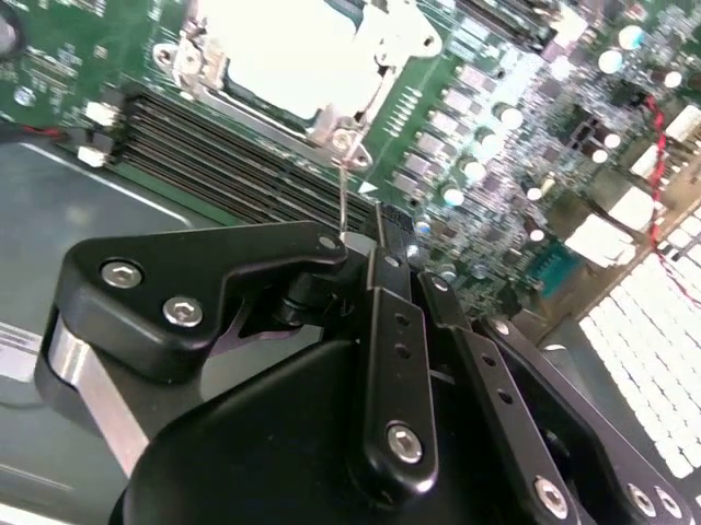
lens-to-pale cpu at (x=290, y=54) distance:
17 cm
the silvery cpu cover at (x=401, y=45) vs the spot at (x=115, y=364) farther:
the silvery cpu cover at (x=401, y=45)
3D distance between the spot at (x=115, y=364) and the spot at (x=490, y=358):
7 cm
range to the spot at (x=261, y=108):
18 cm
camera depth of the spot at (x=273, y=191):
21 cm
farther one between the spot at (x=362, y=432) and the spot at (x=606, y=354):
the spot at (x=606, y=354)
